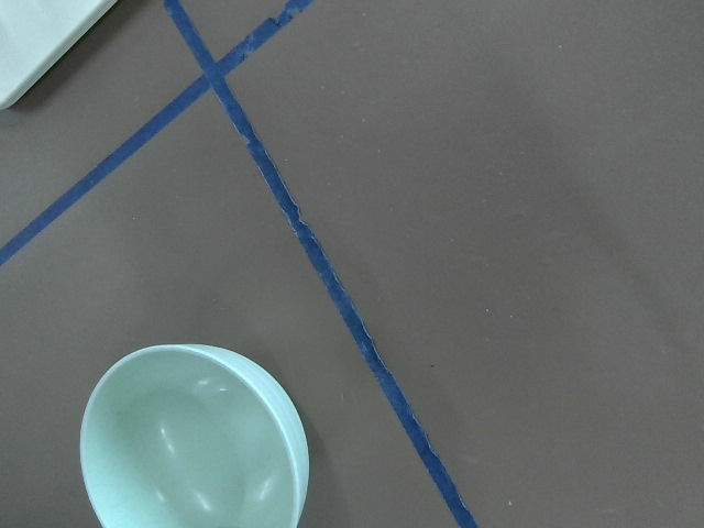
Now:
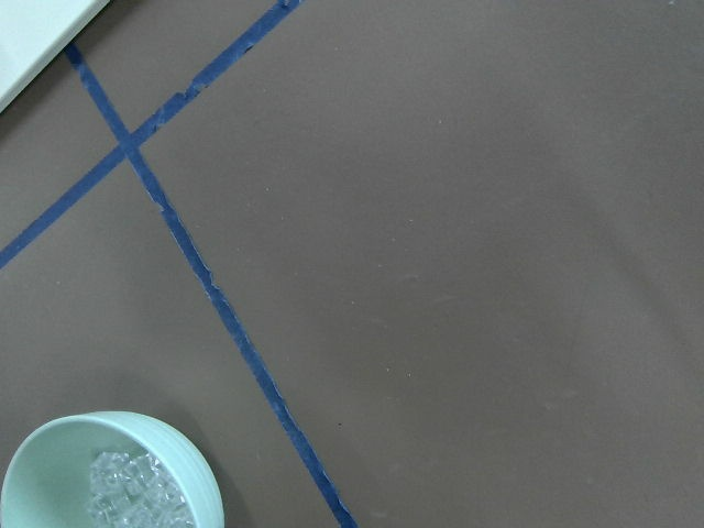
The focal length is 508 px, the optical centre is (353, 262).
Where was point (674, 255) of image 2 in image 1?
out of view
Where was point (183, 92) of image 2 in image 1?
[274, 18]
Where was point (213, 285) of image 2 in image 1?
[301, 221]
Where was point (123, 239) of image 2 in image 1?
[206, 173]
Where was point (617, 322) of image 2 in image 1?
out of view
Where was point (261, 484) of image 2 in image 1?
[344, 426]
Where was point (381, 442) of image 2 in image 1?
[476, 385]
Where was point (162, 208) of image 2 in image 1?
[248, 140]
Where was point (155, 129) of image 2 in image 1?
[243, 57]
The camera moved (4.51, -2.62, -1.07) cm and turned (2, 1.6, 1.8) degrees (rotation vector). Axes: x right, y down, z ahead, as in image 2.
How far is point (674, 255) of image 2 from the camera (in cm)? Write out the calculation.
Same point in image 1: out of view, so can't triangulate
Depth ≈ 23.7 cm
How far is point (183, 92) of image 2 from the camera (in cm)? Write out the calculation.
Same point in image 1: (274, 18)
Lens distortion: small
Corrected for the turn = (274, 18) rotated by (-2, -1.6, -1.8) degrees = (253, 41)
Shift in x = 253 - 183 = 70 px
Pixels from centre = 253 - 353 = -100 px
Depth = (focal length * move right - pixels from centre * move ahead) / shift = (508 * 4.51 - (-100) * (-1.07)) / 70 = (2291.08 - 107) / 70 = 2184.08 / 70 = 31.2 cm
